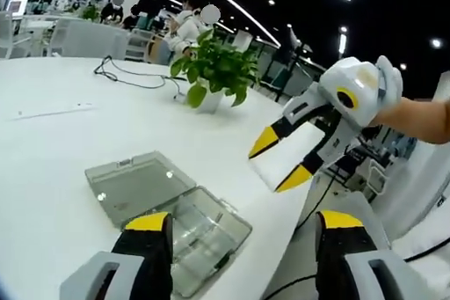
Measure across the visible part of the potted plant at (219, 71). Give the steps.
Physical span ≈ 26.6 cm
Edge pixels: (189, 103), (238, 51)
Span in the image = √((238 - 189)² + (103 - 51)²) = 71 px
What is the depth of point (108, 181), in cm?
22.3
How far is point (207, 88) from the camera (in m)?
0.66
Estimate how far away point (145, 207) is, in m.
0.22
